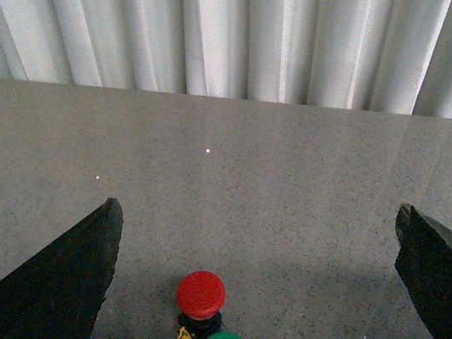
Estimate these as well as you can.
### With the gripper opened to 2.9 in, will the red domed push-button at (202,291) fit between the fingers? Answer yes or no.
yes

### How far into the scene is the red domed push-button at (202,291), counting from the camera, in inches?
10 in

